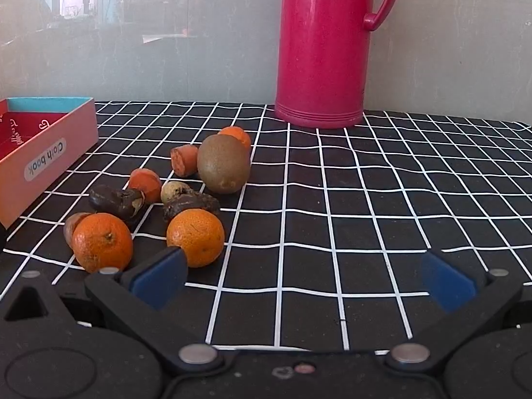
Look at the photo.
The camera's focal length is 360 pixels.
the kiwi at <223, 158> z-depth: 303 mm
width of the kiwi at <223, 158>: 46 mm
